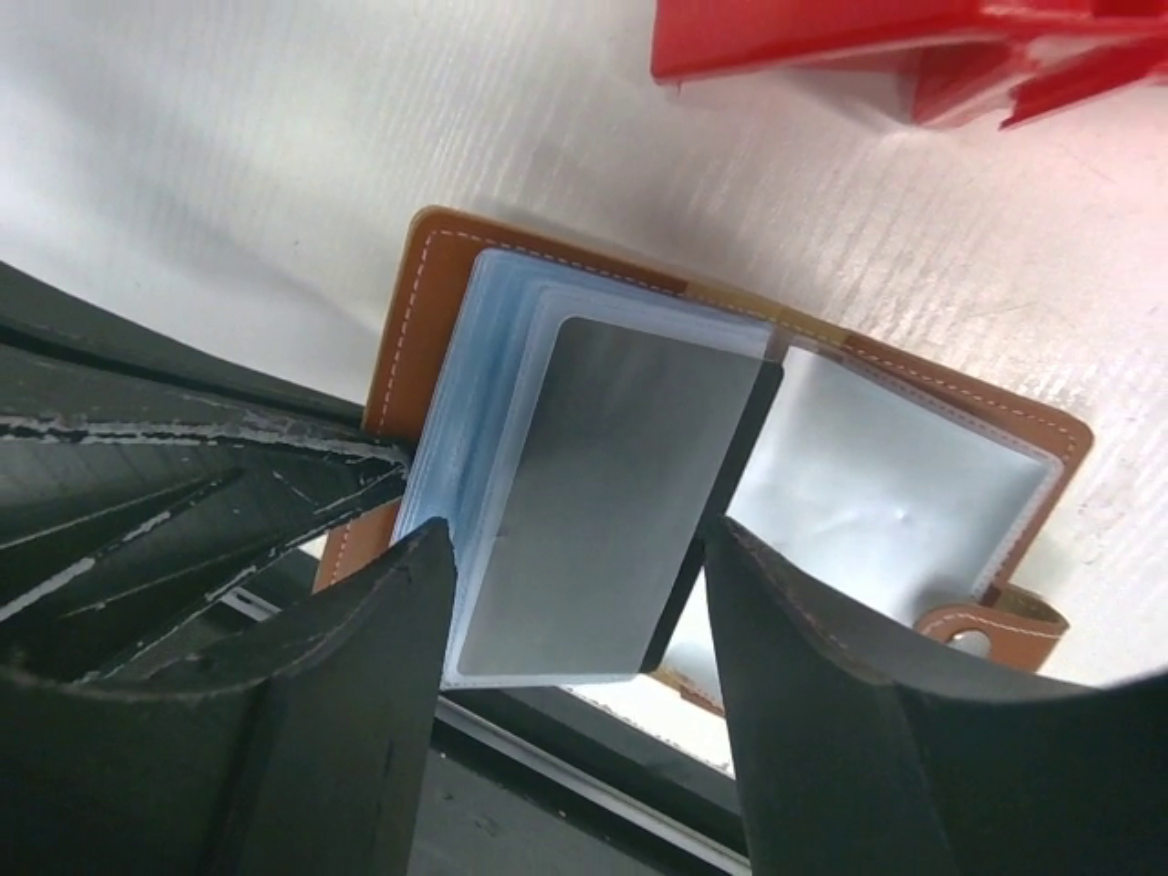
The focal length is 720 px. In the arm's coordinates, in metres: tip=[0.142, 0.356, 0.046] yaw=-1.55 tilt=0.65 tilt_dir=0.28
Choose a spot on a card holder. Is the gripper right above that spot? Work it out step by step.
Card holder: at (424, 311)
Spot straight below the gripper: (581, 526)
Offset right in the picture ≈ -0.033 m
Offset up in the picture ≈ 0.044 m
Picture right, in the arm's axes = (cos(yaw), sin(yaw)) = (cos(-1.55), sin(-1.55)) = (0.021, -1.000)
Picture up, in the arm's axes = (-sin(yaw), cos(yaw)) = (1.000, 0.021)
Move = offset right × picture right + offset up × picture up = -0.033 × (0.021, -1.000) + 0.044 × (1.000, 0.021) = (0.043, 0.034) m
New position = tip + move = (0.142, 0.356) + (0.043, 0.034) = (0.185, 0.390) m
Distance to move = √(0.043² + 0.034²) = 0.055 m
Lined up (within 0.02 m)? 0.055 ≥ 0.02, so no
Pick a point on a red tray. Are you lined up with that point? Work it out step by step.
Red tray: at (858, 46)
Spot straight below the gripper: (581, 526)
Offset right in the picture ≈ 0.046 m
Offset up in the picture ≈ 0.083 m
Picture right, in the arm's axes = (cos(yaw), sin(yaw)) = (cos(-1.55), sin(-1.55)) = (0.021, -1.000)
Picture up, in the arm's axes = (-sin(yaw), cos(yaw)) = (1.000, 0.021)
Move = offset right × picture right + offset up × picture up = 0.046 × (0.021, -1.000) + 0.083 × (1.000, 0.021) = (0.084, -0.044) m
New position = tip + move = (0.142, 0.356) + (0.084, -0.044) = (0.226, 0.312) m
Distance to move = √(0.084² + (-0.044)²) = 0.095 m
Lined up (within 0.02 m)? 0.095 ≥ 0.02, so no
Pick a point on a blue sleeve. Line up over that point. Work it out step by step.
Blue sleeve: at (479, 384)
Spot straight below the gripper: (581, 526)
Offset right in the picture ≈ -0.019 m
Offset up in the picture ≈ 0.029 m
Picture right, in the arm's axes = (cos(yaw), sin(yaw)) = (cos(-1.55), sin(-1.55)) = (0.021, -1.000)
Picture up, in the arm's axes = (-sin(yaw), cos(yaw)) = (1.000, 0.021)
Move = offset right × picture right + offset up × picture up = -0.019 × (0.021, -1.000) + 0.029 × (1.000, 0.021) = (0.029, 0.020) m
New position = tip + move = (0.142, 0.356) + (0.029, 0.020) = (0.171, 0.376) m
Distance to move = √(0.029² + 0.020²) = 0.035 m
Lined up before the move (within 0.02 m)? 0.035 ≥ 0.02, so no
